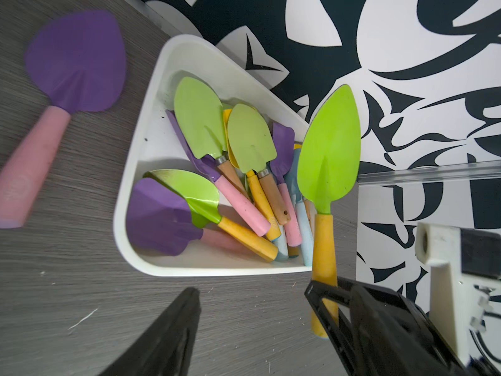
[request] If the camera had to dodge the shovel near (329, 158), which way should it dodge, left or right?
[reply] left
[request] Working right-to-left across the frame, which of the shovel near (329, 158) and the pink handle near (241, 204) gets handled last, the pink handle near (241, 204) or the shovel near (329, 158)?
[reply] the pink handle
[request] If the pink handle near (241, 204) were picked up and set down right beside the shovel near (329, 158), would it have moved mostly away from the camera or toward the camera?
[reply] toward the camera
